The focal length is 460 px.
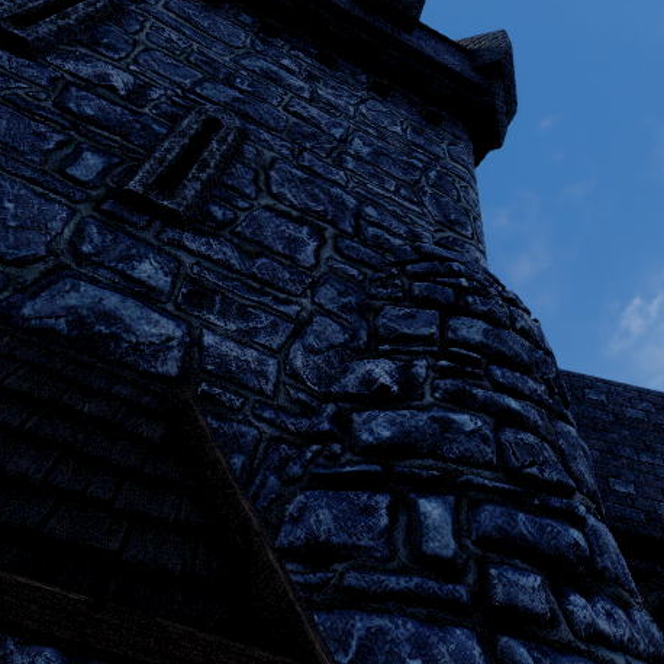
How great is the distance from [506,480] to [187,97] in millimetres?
5011

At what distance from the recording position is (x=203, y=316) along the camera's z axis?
11.4 feet

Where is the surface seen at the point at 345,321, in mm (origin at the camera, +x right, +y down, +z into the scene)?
(114, -103, 4128)

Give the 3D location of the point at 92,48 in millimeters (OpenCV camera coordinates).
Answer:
(-2667, -3149, 4907)

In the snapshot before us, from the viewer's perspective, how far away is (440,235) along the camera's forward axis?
5.72 metres

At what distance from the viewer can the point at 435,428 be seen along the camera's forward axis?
126 inches

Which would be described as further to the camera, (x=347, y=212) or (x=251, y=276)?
(x=347, y=212)

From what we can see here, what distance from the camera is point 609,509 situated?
6.30 metres

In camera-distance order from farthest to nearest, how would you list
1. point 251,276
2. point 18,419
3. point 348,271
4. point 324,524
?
point 348,271, point 251,276, point 324,524, point 18,419

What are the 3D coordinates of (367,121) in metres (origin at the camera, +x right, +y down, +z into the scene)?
(0.51, -3.13, 6.80)

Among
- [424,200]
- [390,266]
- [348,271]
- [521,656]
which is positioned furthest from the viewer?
[424,200]

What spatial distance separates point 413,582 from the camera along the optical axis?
2.36 meters

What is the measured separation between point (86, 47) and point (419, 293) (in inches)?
178

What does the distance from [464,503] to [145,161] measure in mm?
3794

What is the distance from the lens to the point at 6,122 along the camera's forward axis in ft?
12.3

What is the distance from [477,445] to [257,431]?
1466 millimetres

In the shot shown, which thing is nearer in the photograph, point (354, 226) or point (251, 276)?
point (251, 276)

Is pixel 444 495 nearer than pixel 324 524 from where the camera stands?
No

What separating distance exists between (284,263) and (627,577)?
3419mm

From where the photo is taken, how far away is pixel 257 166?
4938mm

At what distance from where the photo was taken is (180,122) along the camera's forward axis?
4681 mm

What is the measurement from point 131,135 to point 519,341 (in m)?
4.21

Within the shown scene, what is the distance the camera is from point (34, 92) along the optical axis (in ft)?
13.5
